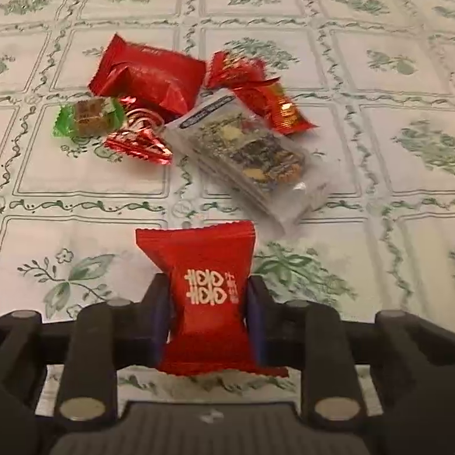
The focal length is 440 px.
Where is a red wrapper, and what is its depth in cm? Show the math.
Location: (230, 68)
Opposite edges: (209, 69), (264, 69)
Size in the image = 264 - 209 = 55 px
Real size ≈ 3.5 cm
Depth = focal length · real size / size in the image = 440 · 3.5 / 55 = 28.0 cm
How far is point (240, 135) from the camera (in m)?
0.22
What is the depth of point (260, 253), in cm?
20.1
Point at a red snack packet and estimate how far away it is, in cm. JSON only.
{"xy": [165, 79], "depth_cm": 24.7}
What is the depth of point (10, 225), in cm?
20.5
